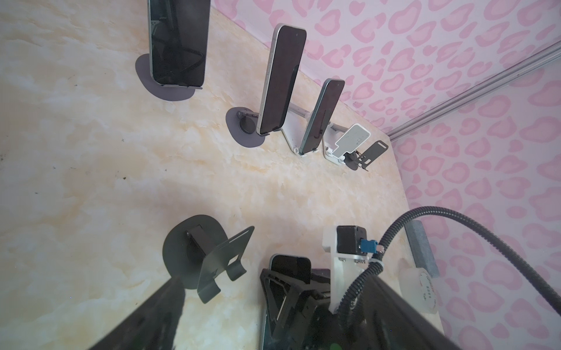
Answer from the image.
Which side would I find the grey round stand at (166, 92) on relative to my fingers, left or right?
left
I need the approach-axis distance from the fingertips to the grey round stand at (166, 92). Give it in metres. Round it.
0.27
